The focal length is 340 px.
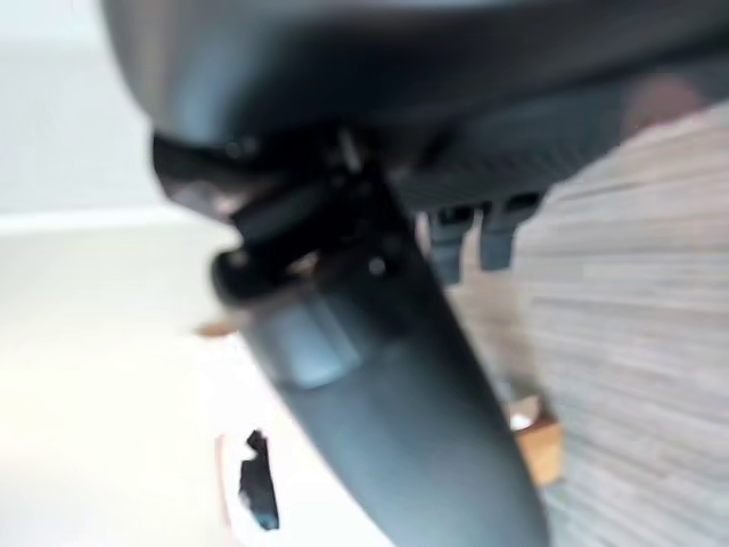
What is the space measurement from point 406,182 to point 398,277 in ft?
0.10

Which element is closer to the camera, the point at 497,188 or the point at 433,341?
the point at 433,341

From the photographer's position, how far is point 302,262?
0.06 m

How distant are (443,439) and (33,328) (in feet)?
6.88

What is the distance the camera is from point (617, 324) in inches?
27.24

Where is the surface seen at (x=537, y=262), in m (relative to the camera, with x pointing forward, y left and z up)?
(0.838, -0.422, 0.055)

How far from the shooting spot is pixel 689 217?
1.873ft

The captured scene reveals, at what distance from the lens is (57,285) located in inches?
61.53

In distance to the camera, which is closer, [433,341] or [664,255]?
[433,341]

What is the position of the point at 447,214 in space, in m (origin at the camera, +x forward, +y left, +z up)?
(0.139, -0.034, 0.028)

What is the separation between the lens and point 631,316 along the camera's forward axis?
66.9cm

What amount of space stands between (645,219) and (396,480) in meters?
0.78

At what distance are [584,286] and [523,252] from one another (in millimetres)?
168

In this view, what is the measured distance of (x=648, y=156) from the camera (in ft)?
2.01

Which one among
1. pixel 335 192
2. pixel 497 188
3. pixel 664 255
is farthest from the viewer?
pixel 664 255

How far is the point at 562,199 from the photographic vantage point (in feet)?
2.51

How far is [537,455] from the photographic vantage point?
0.86 meters

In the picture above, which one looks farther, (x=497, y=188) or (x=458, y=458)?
(x=497, y=188)

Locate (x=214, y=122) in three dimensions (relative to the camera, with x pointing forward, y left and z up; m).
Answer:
(0.049, 0.021, 0.023)

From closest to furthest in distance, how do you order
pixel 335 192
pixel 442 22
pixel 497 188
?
pixel 442 22, pixel 335 192, pixel 497 188

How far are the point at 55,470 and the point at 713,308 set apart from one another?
7.839 ft

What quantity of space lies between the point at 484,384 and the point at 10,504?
93.35 inches

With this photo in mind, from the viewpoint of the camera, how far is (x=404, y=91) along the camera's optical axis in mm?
52
